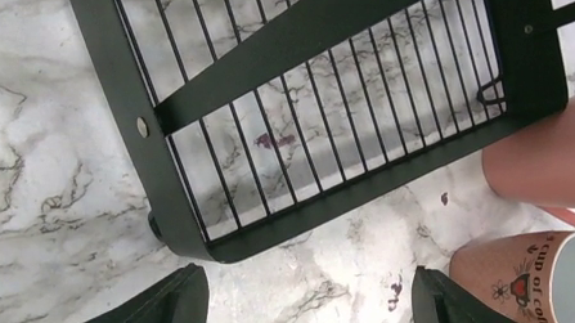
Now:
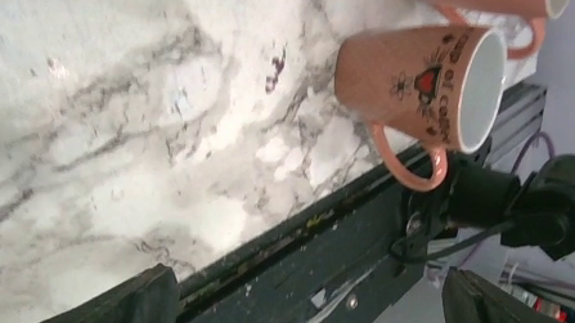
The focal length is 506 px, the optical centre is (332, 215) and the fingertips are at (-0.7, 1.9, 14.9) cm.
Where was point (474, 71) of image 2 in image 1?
[560, 273]
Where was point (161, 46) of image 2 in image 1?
[304, 300]
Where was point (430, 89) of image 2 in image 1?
[524, 294]
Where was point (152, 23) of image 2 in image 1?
[297, 287]
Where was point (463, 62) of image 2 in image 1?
[546, 269]
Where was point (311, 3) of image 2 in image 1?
[418, 235]
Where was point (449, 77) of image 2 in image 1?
[537, 283]
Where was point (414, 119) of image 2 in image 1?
[518, 317]
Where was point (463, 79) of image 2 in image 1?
[549, 283]
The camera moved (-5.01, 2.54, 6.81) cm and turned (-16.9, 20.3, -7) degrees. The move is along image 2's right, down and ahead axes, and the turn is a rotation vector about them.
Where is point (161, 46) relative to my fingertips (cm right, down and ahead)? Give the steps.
In image 1: (304, 300)
Lens distortion: small
With the camera's turn undone = (304, 300) rotated by (16.9, -20.3, 7) degrees = (110, 133)
Parallax in y = 133 - 46 = 87 px
Pixels from centre = 133 - 215 = -82 px
Depth = (focal length * move down - pixels from centre * move ahead) / parallax = (506 * 2.54 - (-82) * 6.81) / 87 = (1285.24 - (-558.42)) / 87 = 1843.66 / 87 = 21.2 cm
Right of the camera = (x - centre x) * depth / focal length = (161 - 332) * 21.2 / 506 = -7.2 cm
Down from the camera = (y - centre y) * depth / focal length = (46 - 215) * 21.2 / 506 = -7.1 cm
Offset = (right, down, depth) - fingertips = (-7.2, -7.1, 21.2) - (-0.7, 1.9, 14.9) = (-6.5, -9.0, 6.3) cm
Is that point where the fingertips would close? no
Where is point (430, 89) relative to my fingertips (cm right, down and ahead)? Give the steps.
In image 1: (524, 294)
Lens distortion: small
With the camera's turn undone = (524, 294) rotated by (16.9, -20.3, 7) degrees = (334, 153)
Parallax in x = 334 - 430 = -96 px
Pixels from centre = 334 - 332 = 2 px
Depth = (focal length * move right - pixels from centre * move ahead) / parallax = (506 * (-5.01) - 2 * 6.81) / (-96) = (-2535.06 - 13.62) / (-96) = -2548.68 / (-96) = 26.5 cm
Right of the camera = (x - centre x) * depth / focal length = (430 - 332) * 26.5 / 506 = 5.1 cm
Down from the camera = (y - centre y) * depth / focal length = (89 - 215) * 26.5 / 506 = -6.6 cm
Offset = (right, down, depth) - fingertips = (5.1, -6.6, 26.5) - (-0.7, 1.9, 14.9) = (5.8, -8.5, 11.6) cm
Is that point where the fingertips would close? no
